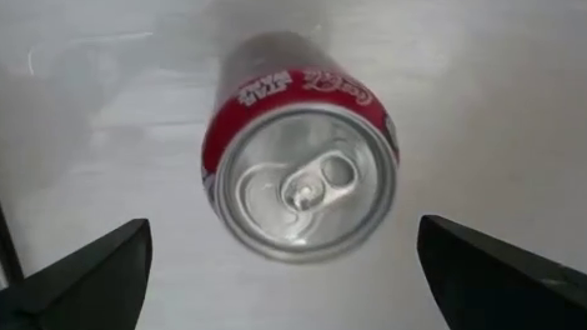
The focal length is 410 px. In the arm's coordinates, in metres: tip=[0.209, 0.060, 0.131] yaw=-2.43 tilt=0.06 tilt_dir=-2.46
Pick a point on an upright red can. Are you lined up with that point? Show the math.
Upright red can: at (301, 180)
Where the gripper would land: (273, 205)
Offset right in the image ≈ 0.009 m
Offset up in the image ≈ 0.008 m
Image right, in the arm's axes = (cos(yaw), sin(yaw)) = (cos(-2.43), sin(-2.43)) = (-0.757, -0.653)
Image up, in the arm's axes = (-sin(yaw), cos(yaw)) = (0.653, -0.757)
Move = offset right × image right + offset up × image up = 0.009 × (-0.757, -0.653) + 0.008 × (0.653, -0.757) = (-0.002, -0.012) m
New position = tip + move = (0.209, 0.060) + (-0.002, -0.012) = (0.207, 0.048) m
Distance to move = √((-0.002)² + (-0.012)²) = 0.012 m
Lined up (within 0.02 m)? 0.012 < 0.02, so yes
